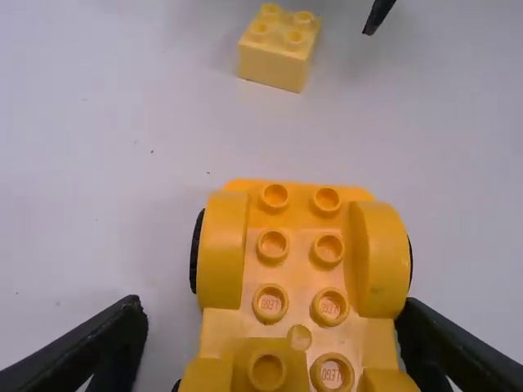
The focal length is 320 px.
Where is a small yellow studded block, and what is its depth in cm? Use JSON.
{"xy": [276, 42], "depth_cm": 14.2}
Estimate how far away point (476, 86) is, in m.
0.169
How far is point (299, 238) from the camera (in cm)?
9.4
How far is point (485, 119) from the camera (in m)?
0.157
